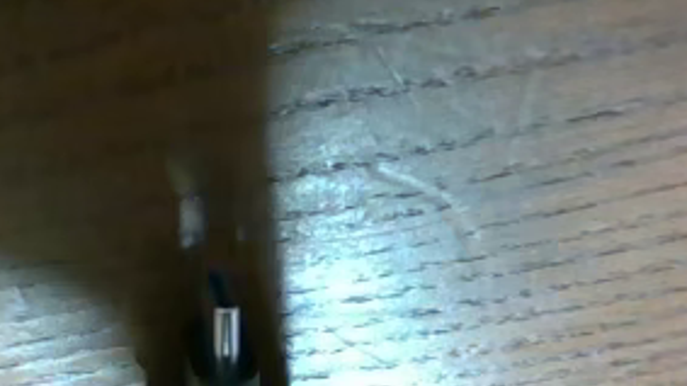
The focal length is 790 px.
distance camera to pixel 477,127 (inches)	2.9
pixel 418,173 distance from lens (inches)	2.9
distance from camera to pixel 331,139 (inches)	2.8
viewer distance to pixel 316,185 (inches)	2.9
